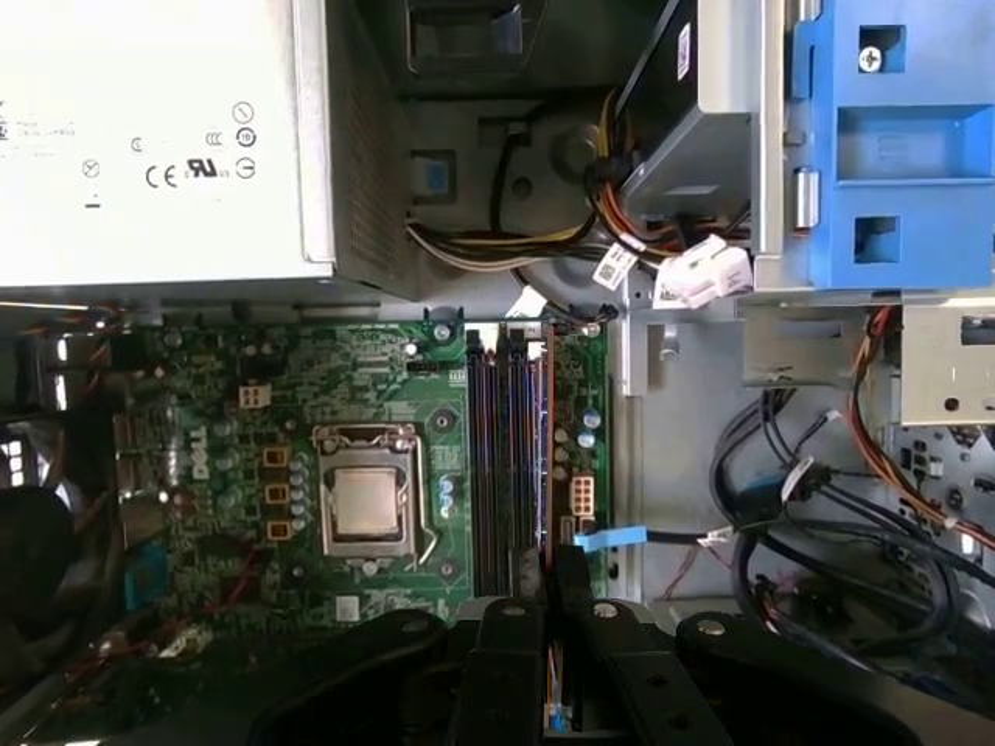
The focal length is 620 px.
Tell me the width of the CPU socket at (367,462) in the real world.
That'd be about 48 mm.
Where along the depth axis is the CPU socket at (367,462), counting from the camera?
Maybe 301 mm.
